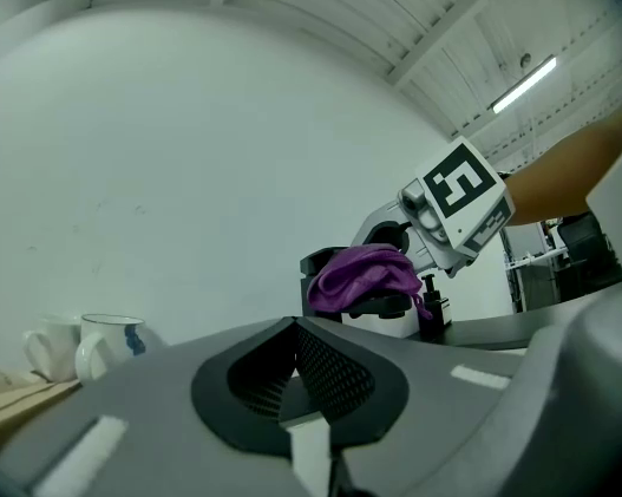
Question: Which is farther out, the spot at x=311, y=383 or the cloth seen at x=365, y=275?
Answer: The cloth seen at x=365, y=275.

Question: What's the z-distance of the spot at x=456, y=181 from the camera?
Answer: Approx. 13.0cm.

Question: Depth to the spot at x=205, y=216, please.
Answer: Approx. 25.2cm.

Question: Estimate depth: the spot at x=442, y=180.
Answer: Approx. 14.0cm.

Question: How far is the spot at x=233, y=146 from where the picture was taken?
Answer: Approx. 30.8cm.

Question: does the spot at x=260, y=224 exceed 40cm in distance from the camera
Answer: No.

